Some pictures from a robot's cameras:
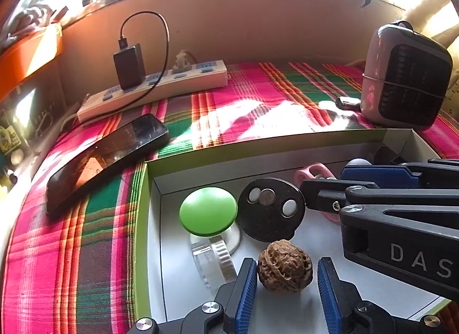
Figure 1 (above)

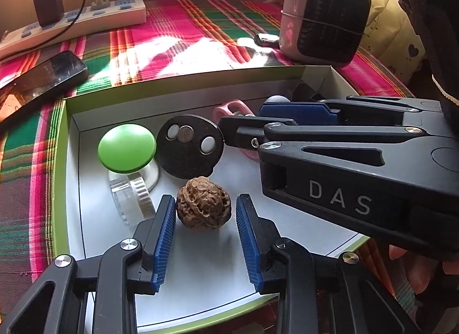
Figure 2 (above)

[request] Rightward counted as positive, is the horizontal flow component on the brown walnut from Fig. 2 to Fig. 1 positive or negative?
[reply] Positive.
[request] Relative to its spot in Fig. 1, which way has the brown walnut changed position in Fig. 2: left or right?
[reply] Left.
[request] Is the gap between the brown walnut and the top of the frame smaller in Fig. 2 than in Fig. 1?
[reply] Yes.
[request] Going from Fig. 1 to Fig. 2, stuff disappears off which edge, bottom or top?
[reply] Top.
